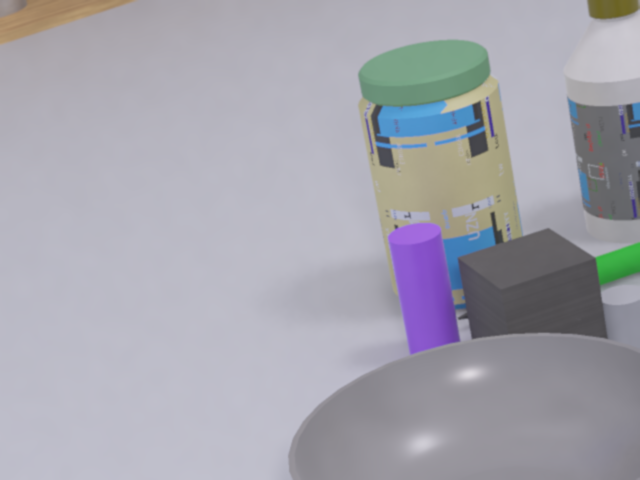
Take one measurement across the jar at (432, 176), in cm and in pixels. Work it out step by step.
True size ≈ 7.8 cm
Edges: (374, 188), (510, 162)
Size in pixels = √((510 - 374)² + (188 - 162)²) = 138 px
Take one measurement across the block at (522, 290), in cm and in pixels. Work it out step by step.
True size ≈ 7.5 cm
Edges: (465, 299), (598, 280)
Size in pixels = √((598 - 465)² + (299 - 280)²) = 134 px
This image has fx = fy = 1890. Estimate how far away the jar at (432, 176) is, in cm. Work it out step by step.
Distance from the camera = focal length × true size / size in pixels = 1890 × 7.8 / 138 = 106.8 cm
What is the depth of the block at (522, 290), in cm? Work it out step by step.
Distance from the camera = focal length × true size / size in pixels = 1890 × 7.5 / 134 = 105.8 cm
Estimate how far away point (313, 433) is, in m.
0.886
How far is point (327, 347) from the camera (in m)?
1.070
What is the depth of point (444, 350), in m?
0.931
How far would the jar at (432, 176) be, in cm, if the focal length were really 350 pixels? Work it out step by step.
Distance from the camera = focal length × true size / size in pixels = 350 × 7.8 / 138 = 19.8 cm
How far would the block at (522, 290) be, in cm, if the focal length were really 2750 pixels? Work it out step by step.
Distance from the camera = focal length × true size / size in pixels = 2750 × 7.5 / 134 = 153.9 cm
